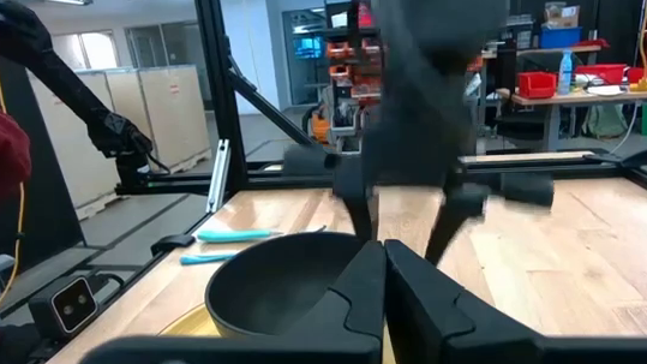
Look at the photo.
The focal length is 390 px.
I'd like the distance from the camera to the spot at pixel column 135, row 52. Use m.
4.709
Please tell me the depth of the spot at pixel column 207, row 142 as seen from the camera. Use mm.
4400
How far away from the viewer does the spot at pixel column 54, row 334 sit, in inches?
15.4
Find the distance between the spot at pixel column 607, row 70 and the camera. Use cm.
223.1
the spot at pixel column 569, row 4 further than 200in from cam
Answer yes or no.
No
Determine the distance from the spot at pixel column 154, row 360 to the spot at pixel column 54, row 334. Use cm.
45.5
